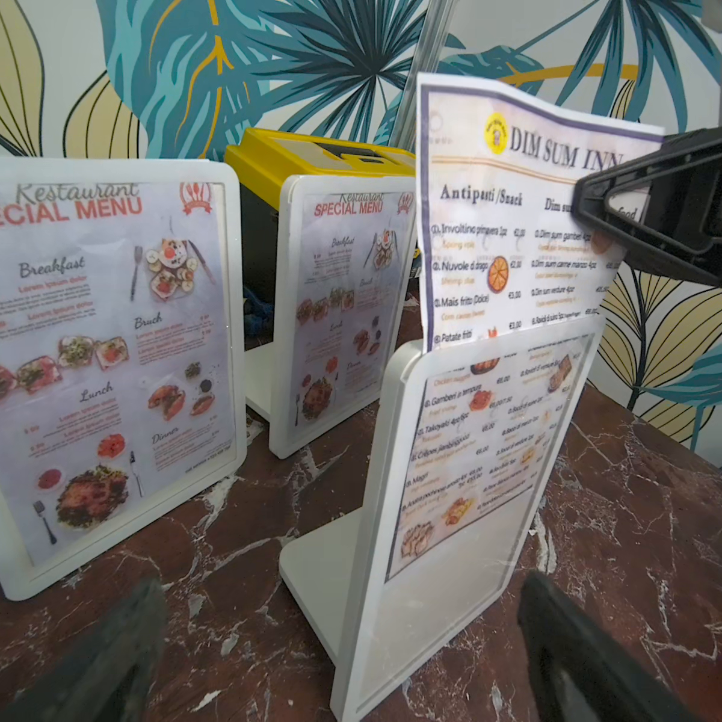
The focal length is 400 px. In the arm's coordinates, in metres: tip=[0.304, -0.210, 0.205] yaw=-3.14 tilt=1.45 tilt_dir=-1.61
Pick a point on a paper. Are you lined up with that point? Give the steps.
Paper: at (517, 269)
Going straight down, the gripper lands: below the picture
Offset right in the picture: about 0.063 m
Offset up in the picture: about 0.109 m
Picture right, in the arm's axes = (cos(yaw), sin(yaw)) = (cos(-3.14), sin(-3.14)) = (-1.000, -0.002)
Picture up, in the arm's axes = (-sin(yaw), cos(yaw)) = (0.002, -1.000)
Move = offset right * picture right + offset up * picture up = 0.063 * (-1.000, -0.002) + 0.109 * (0.002, -1.000) = (-0.063, -0.109) m
Goal = tip + move = (0.304, -0.210) + (-0.063, -0.109) = (0.241, -0.319) m
Length of the move = sqrt((-0.063)^2 + (-0.109)^2) = 0.126 m
Lined up (within 0.02 m)? 0.126 >= 0.02, so no
